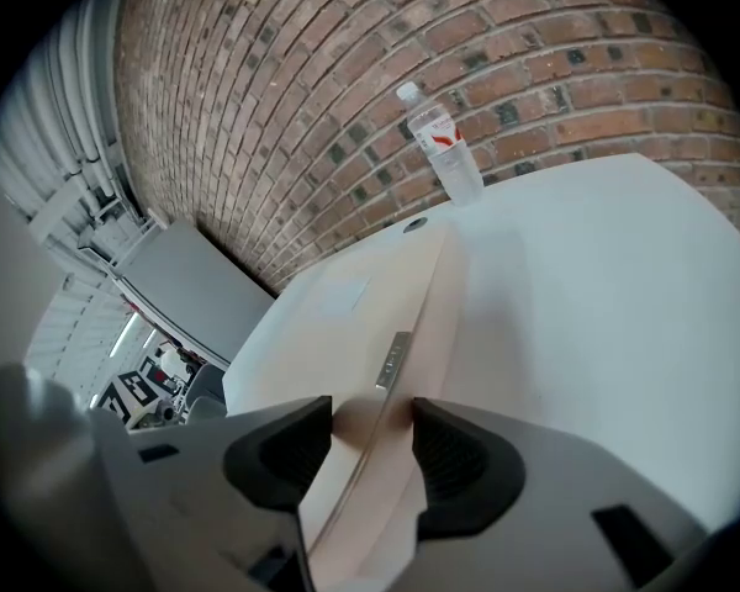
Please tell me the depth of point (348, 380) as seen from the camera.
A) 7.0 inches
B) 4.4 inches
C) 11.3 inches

B

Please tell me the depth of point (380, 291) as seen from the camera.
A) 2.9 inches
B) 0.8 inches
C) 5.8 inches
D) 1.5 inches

C

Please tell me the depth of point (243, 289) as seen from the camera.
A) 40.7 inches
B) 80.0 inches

A

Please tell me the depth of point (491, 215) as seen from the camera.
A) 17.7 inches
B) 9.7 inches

B

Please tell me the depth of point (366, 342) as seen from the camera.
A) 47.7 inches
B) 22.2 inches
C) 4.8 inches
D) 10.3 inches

C

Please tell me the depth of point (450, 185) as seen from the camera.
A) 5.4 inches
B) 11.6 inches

B

